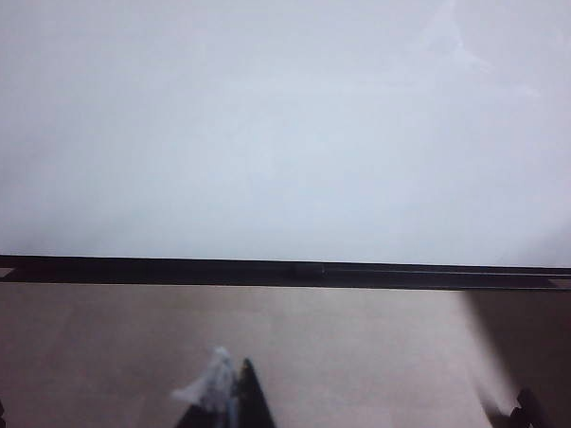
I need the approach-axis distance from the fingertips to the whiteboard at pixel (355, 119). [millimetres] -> approx. 329 mm
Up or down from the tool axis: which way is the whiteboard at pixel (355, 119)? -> down
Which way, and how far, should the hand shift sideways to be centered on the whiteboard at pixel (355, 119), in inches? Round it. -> right by 3 in
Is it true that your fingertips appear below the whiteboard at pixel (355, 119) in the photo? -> yes
